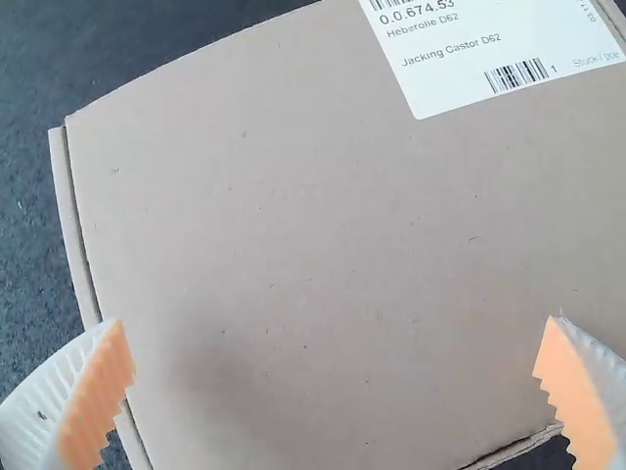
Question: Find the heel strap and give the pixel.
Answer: heel strap not found

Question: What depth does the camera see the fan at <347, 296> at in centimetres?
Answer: can't see any fan

